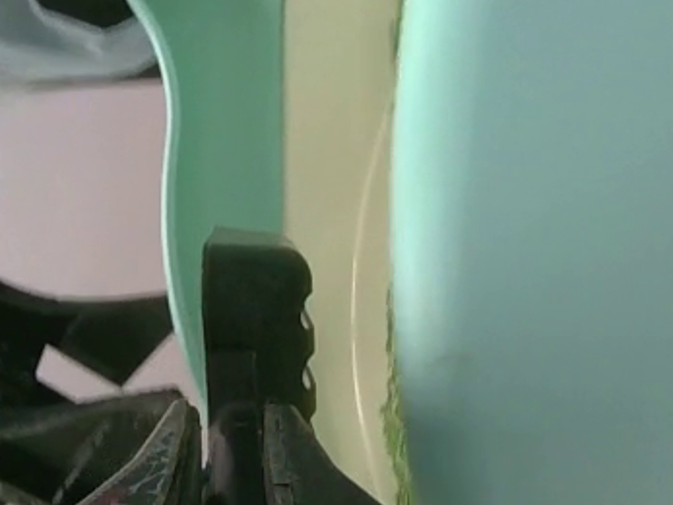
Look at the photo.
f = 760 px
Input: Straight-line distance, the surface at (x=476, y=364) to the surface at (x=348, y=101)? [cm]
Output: about 31.8 centimetres
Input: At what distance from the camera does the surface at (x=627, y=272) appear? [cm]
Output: about 11.7 centimetres
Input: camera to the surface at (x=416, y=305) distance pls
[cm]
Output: about 12.2 centimetres
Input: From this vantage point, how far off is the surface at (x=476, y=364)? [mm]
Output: about 117 millimetres
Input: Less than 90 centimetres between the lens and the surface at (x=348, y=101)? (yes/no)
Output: yes
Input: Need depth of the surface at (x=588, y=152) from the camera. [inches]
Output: about 4.6 inches
